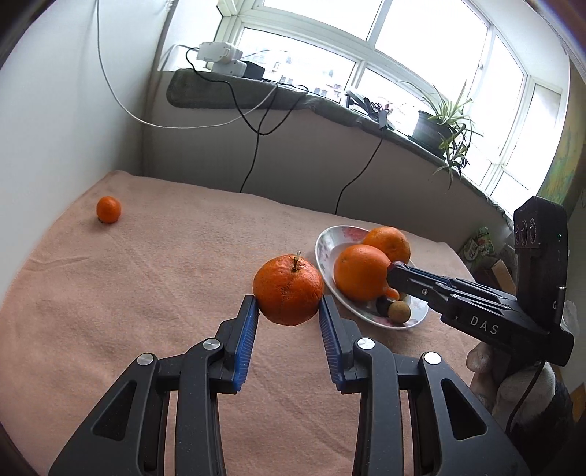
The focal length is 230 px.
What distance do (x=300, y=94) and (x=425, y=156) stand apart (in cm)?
37.1

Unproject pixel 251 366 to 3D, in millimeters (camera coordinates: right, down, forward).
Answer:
(-31, 102, 166)

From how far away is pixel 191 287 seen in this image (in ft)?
0.688

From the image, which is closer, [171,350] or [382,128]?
[171,350]

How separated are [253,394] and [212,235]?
195 mm

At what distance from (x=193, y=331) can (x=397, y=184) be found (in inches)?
22.88

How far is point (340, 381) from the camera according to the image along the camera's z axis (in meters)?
0.066

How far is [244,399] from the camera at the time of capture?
0.467 feet

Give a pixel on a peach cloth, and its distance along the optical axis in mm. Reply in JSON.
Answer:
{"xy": [154, 278], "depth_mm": 198}

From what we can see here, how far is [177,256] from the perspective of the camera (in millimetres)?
231

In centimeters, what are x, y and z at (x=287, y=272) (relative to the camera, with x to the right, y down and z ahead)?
(0.0, 1.5, 11.7)

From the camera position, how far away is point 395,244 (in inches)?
10.84

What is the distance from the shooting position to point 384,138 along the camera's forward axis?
0.463 metres

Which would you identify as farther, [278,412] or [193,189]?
[193,189]

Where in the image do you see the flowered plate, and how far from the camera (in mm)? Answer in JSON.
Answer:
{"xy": [332, 244], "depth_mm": 304}

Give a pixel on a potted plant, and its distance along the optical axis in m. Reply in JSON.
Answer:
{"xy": [441, 125], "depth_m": 0.419}

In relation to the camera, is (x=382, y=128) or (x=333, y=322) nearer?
(x=333, y=322)

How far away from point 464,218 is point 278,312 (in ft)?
2.917

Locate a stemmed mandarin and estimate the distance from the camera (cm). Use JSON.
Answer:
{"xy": [288, 291], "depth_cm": 11.2}

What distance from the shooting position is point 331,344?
8.5cm

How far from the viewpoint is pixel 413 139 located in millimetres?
572
